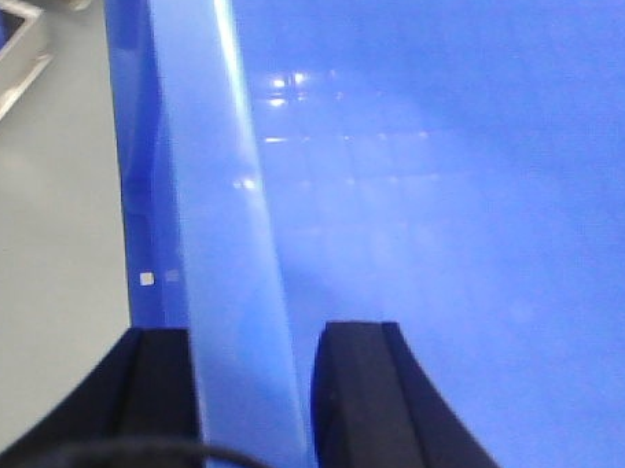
(1) Pixel (414, 247) closer than 14 centimetres to the lens? Yes or no?
Solution: No
(2) Pixel (297, 185) — depth? Roughly is fine. Tell me briefly.
Solution: Roughly 30 centimetres.
(3) Estimate the camera's range to pixel (539, 201). Roughly is fine. Tell me briefly.
Solution: About 32 centimetres from the camera.
(4) How far back from the lens is pixel (540, 244)? Roughly is fine. Answer in a sentence.
Solution: Pixel (540, 244) sits about 31 centimetres away.
(5) From where this photo was taken, how far away is pixel (267, 74)? Roughly is fine. Tell me briefly.
Solution: Close to 31 centimetres.
(6) Check whether pixel (190, 76) lies at a greater depth than pixel (238, 11). Yes or no?
Solution: No
(7) Length of the straight line joining pixel (297, 185) and pixel (267, 74)? Roughly is fine. Answer in a sentence.
Solution: The distance is about 6 centimetres.
